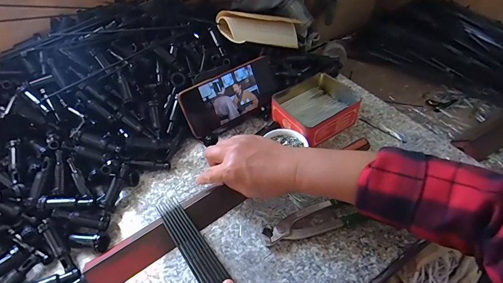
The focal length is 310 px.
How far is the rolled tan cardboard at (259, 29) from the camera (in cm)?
61.9
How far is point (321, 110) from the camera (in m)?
0.493
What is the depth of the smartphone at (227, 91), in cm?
49.4
